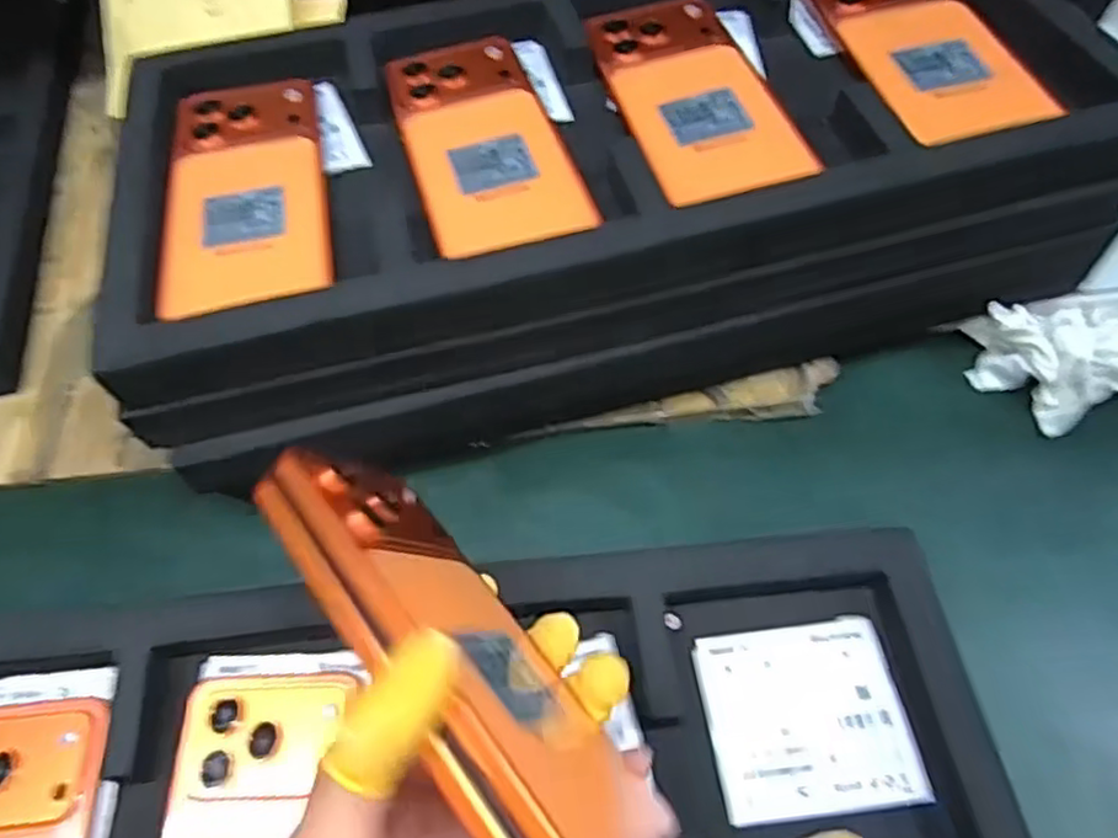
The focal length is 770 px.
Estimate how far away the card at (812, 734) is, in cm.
33.8
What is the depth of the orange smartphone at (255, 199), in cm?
38.0
